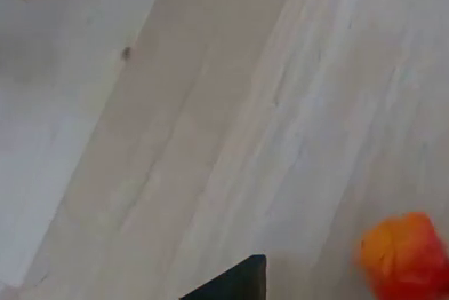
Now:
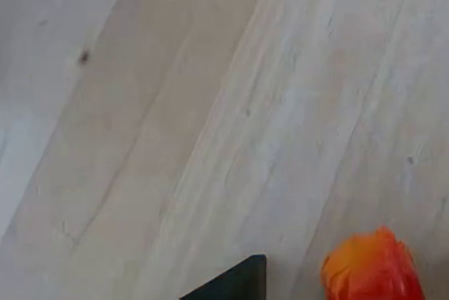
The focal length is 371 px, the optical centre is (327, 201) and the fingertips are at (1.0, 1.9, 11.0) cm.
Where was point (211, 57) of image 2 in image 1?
[242, 53]
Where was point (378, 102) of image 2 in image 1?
[395, 95]
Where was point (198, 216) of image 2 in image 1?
[230, 200]
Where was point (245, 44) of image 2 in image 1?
[273, 41]
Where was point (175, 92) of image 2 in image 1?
[209, 85]
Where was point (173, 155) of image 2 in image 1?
[207, 142]
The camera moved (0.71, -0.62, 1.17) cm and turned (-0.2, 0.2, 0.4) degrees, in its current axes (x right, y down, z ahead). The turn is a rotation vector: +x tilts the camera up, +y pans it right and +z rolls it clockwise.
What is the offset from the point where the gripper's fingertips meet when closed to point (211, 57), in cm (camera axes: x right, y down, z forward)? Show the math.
Same point in image 1: (242, 53)
Lens distortion: small
Corrected for the turn = (242, 53) rotated by (0.2, -0.2, -0.4) degrees = (239, 52)
Shift in x = 239 - 211 = 28 px
Pixels from centre = 239 - 327 = -88 px
Depth = (focal length × move right - pixels from centre × move ahead) / shift = (371 × 0.71 - (-88) × 1.17) / 28 = (263.41 - (-102.96)) / 28 = 366.37 / 28 = 13.1 cm
Right of the camera = (x - centre x) × depth / focal length = (211 - 327) × 13.1 / 371 = -4.1 cm
Down from the camera = (y - centre y) × depth / focal length = (57 - 201) × 13.1 / 371 = -5.1 cm
From the fingertips = (right, down, depth) - fingertips = (-4.1, -5.1, 13.1) - (1.0, 1.9, 11.0) = (-5.1, -7.0, 2.1) cm
Is that point where the fingertips would close? no
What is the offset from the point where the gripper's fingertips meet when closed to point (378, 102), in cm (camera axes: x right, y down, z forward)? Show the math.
Same point in image 1: (395, 95)
Lens distortion: small
Corrected for the turn = (395, 95) rotated by (0.2, -0.2, -0.4) degrees = (393, 93)
Shift in x = 393 - 378 = 15 px
Pixels from centre = 393 - 327 = 66 px
Depth = (focal length × move right - pixels from centre × move ahead) / shift = (371 × 0.71 - 66 × 1.17) / 15 = (263.41 - 77.22) / 15 = 186.19 / 15 = 12.4 cm
Right of the camera = (x - centre x) × depth / focal length = (378 - 327) × 12.4 / 371 = 1.7 cm
Down from the camera = (y - centre y) × depth / focal length = (102 - 201) × 12.4 / 371 = -3.3 cm
From the fingertips = (right, down, depth) - fingertips = (1.7, -3.3, 12.4) - (1.0, 1.9, 11.0) = (0.7, -5.2, 1.4) cm
Is that point where the fingertips would close? no
